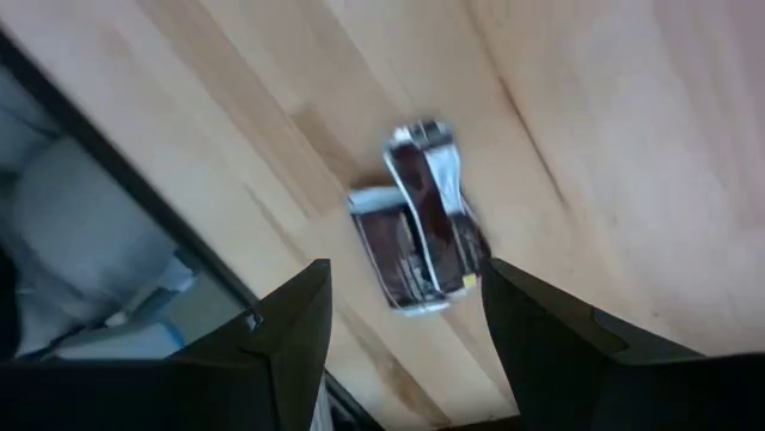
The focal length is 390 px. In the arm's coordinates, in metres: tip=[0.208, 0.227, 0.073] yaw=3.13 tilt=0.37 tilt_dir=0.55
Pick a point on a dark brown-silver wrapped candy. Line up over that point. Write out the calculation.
Dark brown-silver wrapped candy: pixel (421, 222)
Spot straight below the gripper: (455, 181)
Gap right in the picture ≈ -0.013 m
Gap up in the picture ≈ -0.020 m
Picture right, in the arm's axes = (cos(yaw), sin(yaw)) = (cos(3.13), sin(3.13)) = (-1.000, 0.012)
Picture up, in the arm's axes = (-sin(yaw), cos(yaw)) = (-0.012, -1.000)
Move = gap right × picture right + gap up × picture up = -0.013 × (-1.000, 0.012) + (-0.020) × (-0.012, -1.000) = (0.013, 0.020) m
New position = tip + move = (0.208, 0.227) + (0.013, 0.020) = (0.221, 0.247) m
Length of the move = √(0.013² + 0.020²) = 0.024 m
Lined up to begin with (within 0.02 m)? 0.024 ≥ 0.02, so no
